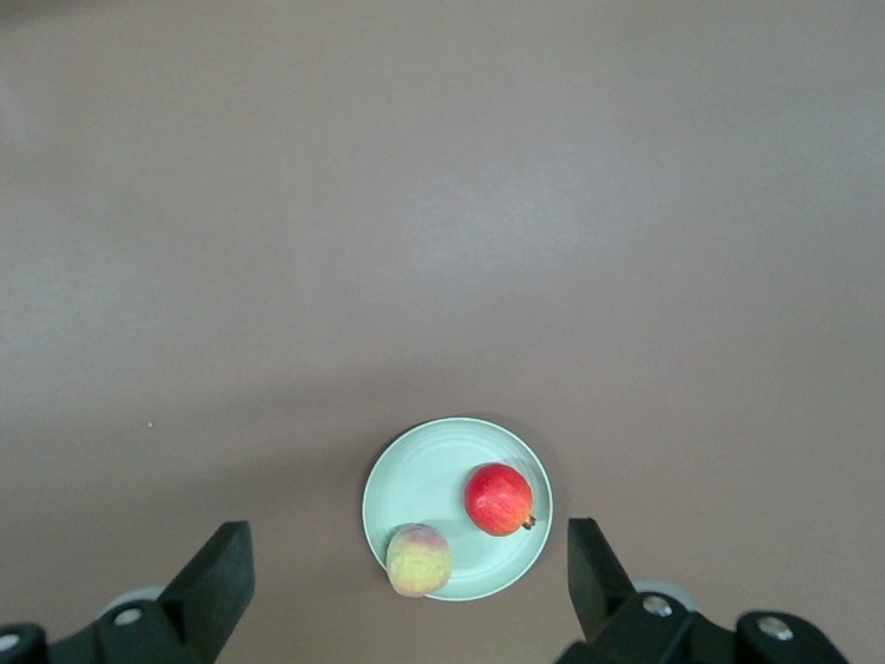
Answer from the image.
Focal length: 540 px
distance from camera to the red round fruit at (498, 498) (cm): 59
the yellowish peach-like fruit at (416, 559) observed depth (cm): 59
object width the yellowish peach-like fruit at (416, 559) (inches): 3
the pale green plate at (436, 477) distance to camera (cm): 65
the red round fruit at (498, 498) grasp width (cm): 8
